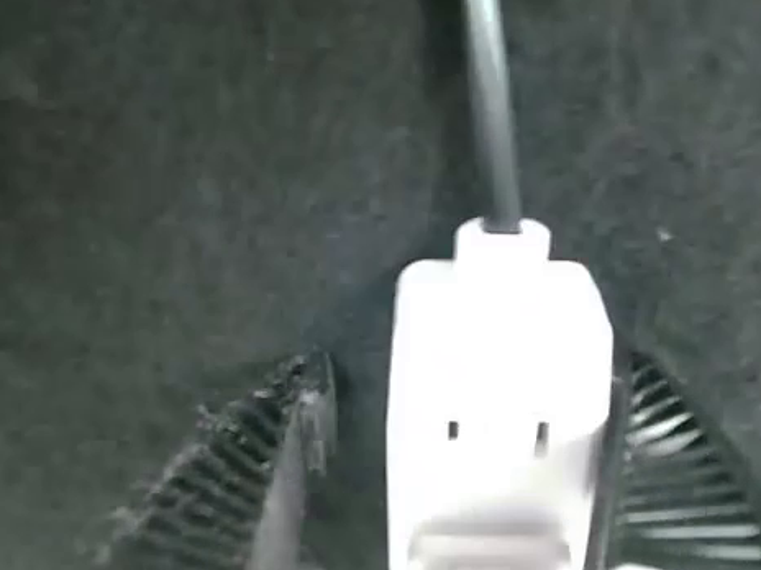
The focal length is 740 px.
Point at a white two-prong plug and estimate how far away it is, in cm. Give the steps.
Pixel: (501, 352)
Edge pixels: (388, 443), (596, 454)
Size in pixels = √((596 − 388)² + (454 − 443)²) = 208 px
Real size ≈ 2.7 cm
Depth = focal length × real size ÷ size in pixels = 740 × 2.7 ÷ 208 = 9.6 cm
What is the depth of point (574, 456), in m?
0.098
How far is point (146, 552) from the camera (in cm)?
8.5
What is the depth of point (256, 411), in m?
0.107
